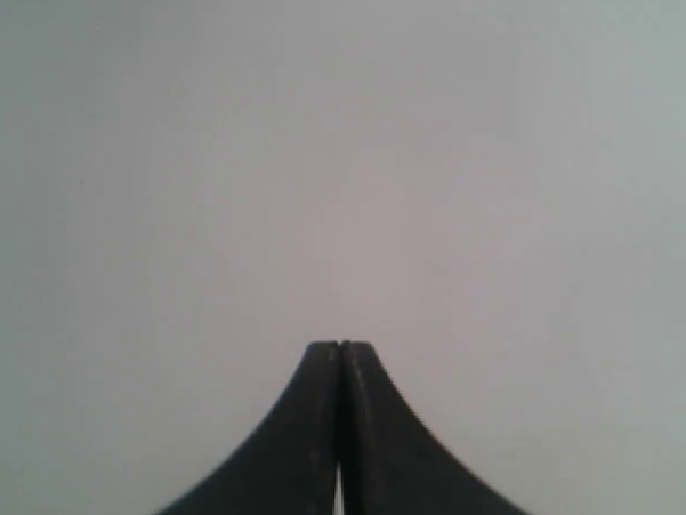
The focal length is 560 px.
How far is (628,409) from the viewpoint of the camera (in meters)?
0.644

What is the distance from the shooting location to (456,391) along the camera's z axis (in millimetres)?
644

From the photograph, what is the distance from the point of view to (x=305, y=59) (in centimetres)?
57.0

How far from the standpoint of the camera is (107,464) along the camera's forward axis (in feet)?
2.195

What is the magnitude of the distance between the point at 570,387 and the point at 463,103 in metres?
0.336

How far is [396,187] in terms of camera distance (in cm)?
59.7

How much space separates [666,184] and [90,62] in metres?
0.609

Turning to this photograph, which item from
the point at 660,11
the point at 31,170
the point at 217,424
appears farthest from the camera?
the point at 217,424

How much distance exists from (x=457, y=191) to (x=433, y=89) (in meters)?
0.109

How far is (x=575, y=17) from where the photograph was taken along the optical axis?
0.558 meters

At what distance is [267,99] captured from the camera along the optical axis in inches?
22.79

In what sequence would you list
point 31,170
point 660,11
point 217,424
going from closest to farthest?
point 660,11 → point 31,170 → point 217,424

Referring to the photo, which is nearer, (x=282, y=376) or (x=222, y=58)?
(x=222, y=58)

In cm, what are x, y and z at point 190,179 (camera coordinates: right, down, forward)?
(-16.4, -8.3, 59.9)

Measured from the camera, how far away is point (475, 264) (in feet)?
2.011

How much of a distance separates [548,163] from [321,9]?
0.929 ft

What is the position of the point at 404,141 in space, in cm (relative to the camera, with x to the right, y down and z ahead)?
(6.5, -12.3, 58.6)

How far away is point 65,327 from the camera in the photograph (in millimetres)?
635

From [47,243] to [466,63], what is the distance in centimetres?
48.6

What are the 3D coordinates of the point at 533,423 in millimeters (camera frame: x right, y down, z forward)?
(215, 187, 650)

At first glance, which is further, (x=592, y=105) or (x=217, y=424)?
(x=217, y=424)

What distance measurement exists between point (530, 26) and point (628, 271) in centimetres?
27.8
